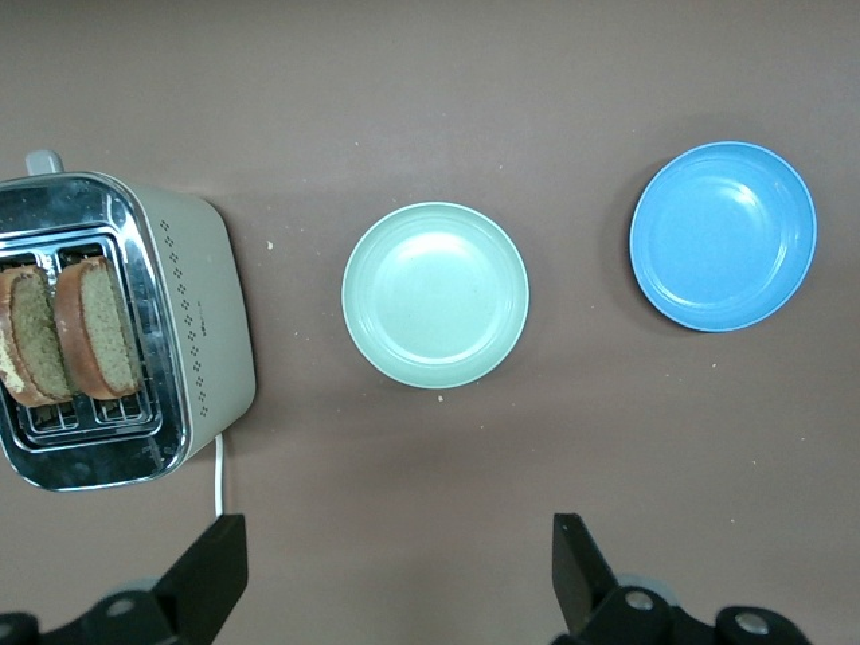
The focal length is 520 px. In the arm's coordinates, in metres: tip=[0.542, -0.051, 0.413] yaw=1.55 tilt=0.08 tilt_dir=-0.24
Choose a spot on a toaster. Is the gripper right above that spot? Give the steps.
Toaster: pixel (163, 238)
Spot straight below the gripper: (431, 322)
Offset right in the image ≈ -0.210 m
Offset up in the image ≈ 0.095 m
Image right, in the arm's axes = (cos(yaw), sin(yaw)) = (cos(1.55), sin(1.55)) = (0.021, 1.000)
Image up, in the arm's axes = (-sin(yaw), cos(yaw)) = (-1.000, 0.021)
Move = offset right × image right + offset up × image up = -0.210 × (0.021, 1.000) + 0.095 × (-1.000, 0.021) = (-0.099, -0.208) m
Target = tip + move = (0.542, -0.051) + (-0.099, -0.208) = (0.443, -0.259) m
Length of the move = √((-0.099)² + (-0.208)²) = 0.230 m
Lined up (within 0.02 m)? 0.230 ≥ 0.02, so no
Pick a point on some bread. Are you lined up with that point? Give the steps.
Bread: pixel (31, 359)
Spot straight below the gripper: (431, 322)
Offset right in the image ≈ -0.280 m
Offset up in the image ≈ 0.010 m (measured parallel to the ground, though from here the point appears below the landing spot)
Image right, in the arm's axes = (cos(yaw), sin(yaw)) = (cos(1.55), sin(1.55)) = (0.021, 1.000)
Image up, in the arm's axes = (-sin(yaw), cos(yaw)) = (-1.000, 0.021)
Move = offset right × image right + offset up × image up = -0.280 × (0.021, 1.000) + 0.010 × (-1.000, 0.021) = (-0.016, -0.280) m
Target = tip + move = (0.542, -0.051) + (-0.016, -0.280) = (0.526, -0.331) m
Length of the move = √((-0.016)² + (-0.280)²) = 0.280 m
Lined up (within 0.02 m)? 0.280 ≥ 0.02, so no
